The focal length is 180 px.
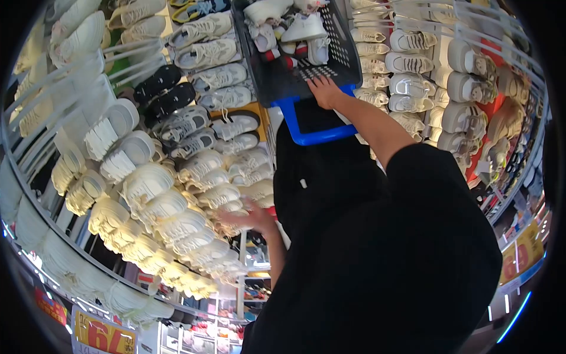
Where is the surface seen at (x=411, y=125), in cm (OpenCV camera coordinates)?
(59.1, -22.3, 66.5)

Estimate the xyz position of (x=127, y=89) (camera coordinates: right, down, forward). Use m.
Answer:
(-0.528, -0.289, 0.397)

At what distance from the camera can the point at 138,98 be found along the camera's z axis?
44.8 centimetres

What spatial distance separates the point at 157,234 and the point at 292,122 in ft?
2.063

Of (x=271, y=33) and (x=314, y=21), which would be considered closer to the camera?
(x=314, y=21)

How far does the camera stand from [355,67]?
53.2cm

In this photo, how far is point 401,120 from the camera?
665 millimetres

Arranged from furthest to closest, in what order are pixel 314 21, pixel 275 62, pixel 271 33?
pixel 275 62 > pixel 271 33 > pixel 314 21

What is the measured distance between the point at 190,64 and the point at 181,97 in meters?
0.124

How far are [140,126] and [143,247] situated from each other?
1.453ft

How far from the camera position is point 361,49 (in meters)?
0.813

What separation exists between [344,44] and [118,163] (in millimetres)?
835

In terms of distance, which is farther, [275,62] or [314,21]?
[275,62]

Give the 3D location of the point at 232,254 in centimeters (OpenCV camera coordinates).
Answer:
(-22.5, 35.1, 75.2)

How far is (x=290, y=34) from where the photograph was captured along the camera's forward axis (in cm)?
60.1

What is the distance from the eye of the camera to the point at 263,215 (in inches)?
18.75

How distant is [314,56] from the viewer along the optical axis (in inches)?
26.61

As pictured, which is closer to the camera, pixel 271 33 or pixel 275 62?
pixel 271 33

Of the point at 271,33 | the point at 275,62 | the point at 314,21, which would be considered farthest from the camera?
the point at 275,62

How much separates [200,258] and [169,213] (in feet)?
0.960

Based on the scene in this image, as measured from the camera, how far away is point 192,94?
557 millimetres

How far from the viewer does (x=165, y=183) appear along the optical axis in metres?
0.428

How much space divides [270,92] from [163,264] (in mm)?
820
